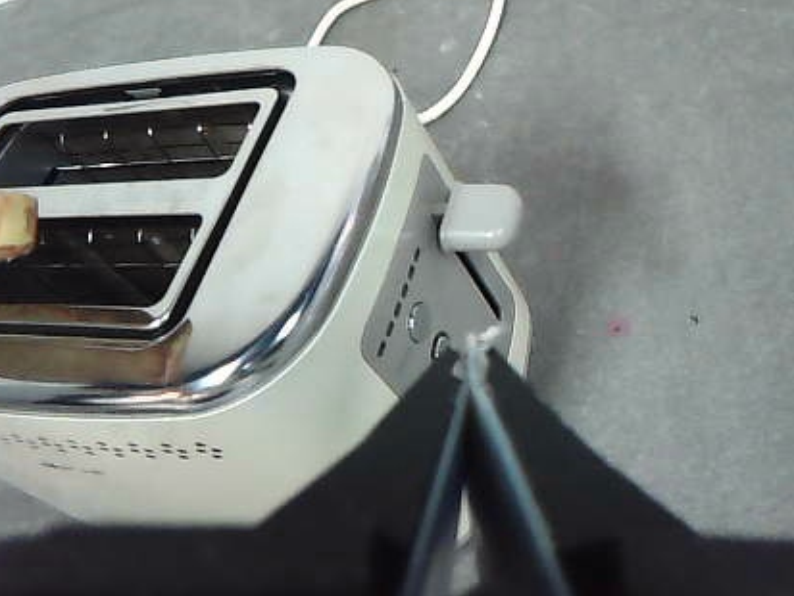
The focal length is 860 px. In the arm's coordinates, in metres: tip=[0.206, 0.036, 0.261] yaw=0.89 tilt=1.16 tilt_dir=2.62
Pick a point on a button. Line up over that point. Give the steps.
Button: pixel (418, 322)
Spot straight below the gripper: below the image
Error right in the image ≈ -0.067 m
Error up in the image ≈ 0.103 m
Image right, in the arm's axes = (cos(yaw), sin(yaw)) = (cos(0.89), sin(0.89)) = (0.629, 0.777)
Image up, in the arm's axes = (-sin(yaw), cos(yaw)) = (-0.777, 0.629)
Move = error right × image right + error up × image up = -0.067 × (0.629, 0.777) + 0.103 × (-0.777, 0.629) = (-0.122, 0.013) m
Target = tip + move = (0.206, 0.036) + (-0.122, 0.013) = (0.084, 0.049) m
Distance to move = √((-0.122)² + 0.013²) = 0.123 m
Lined up already (within 0.02 m)? 0.123 ≥ 0.02, so no
